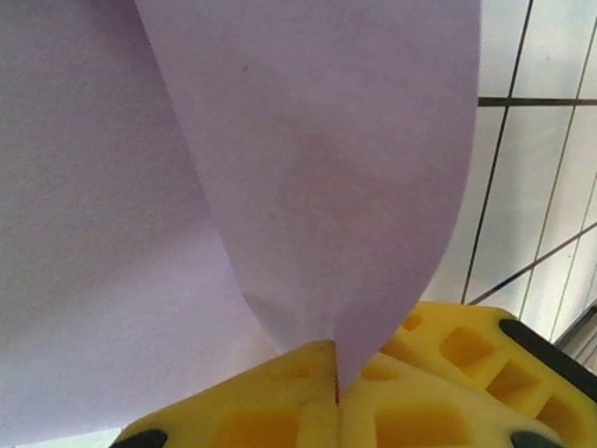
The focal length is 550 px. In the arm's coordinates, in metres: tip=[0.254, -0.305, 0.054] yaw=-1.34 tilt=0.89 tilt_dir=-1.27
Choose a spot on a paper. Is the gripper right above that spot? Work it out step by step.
Paper: at (59, 288)
Where the gripper would land: (172, 277)
Gap right in the picture ≈ -0.023 m
Gap up in the picture ≈ 0.010 m
Picture right, in the arm's axes = (cos(yaw), sin(yaw)) = (cos(-1.34), sin(-1.34)) = (0.229, -0.973)
Picture up, in the arm's axes = (-sin(yaw), cos(yaw)) = (0.973, 0.229)
Move = gap right * picture right + gap up * picture up = -0.023 * (0.229, -0.973) + 0.010 * (0.973, 0.229) = (0.004, 0.025) m
Goal = tip + move = (0.254, -0.305) + (0.004, 0.025) = (0.258, -0.280) m
Distance to move = sqrt(0.004^2 + 0.025^2) = 0.025 m
Lined up (within 0.02 m)? 0.025 >= 0.02, so no
